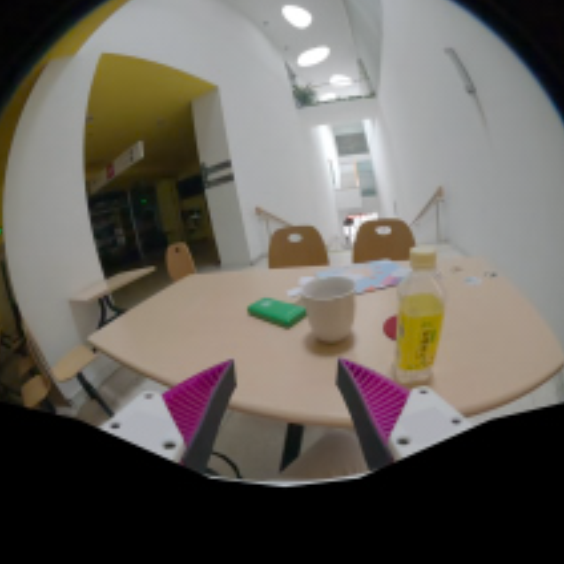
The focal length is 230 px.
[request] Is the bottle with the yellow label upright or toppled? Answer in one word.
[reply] Upright
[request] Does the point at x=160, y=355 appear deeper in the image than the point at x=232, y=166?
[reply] no
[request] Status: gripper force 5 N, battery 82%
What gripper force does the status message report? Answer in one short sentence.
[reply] The reported gripper force is 5 N.
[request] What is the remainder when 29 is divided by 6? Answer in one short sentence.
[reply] The remainder is 5.
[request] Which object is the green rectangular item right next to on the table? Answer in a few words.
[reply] The white cup
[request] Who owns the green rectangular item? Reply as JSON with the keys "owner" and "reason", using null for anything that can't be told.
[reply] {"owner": null, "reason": "The photo does not show who owns it."}
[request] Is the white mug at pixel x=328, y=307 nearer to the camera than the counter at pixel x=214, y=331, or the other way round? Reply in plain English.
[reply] The white mug.
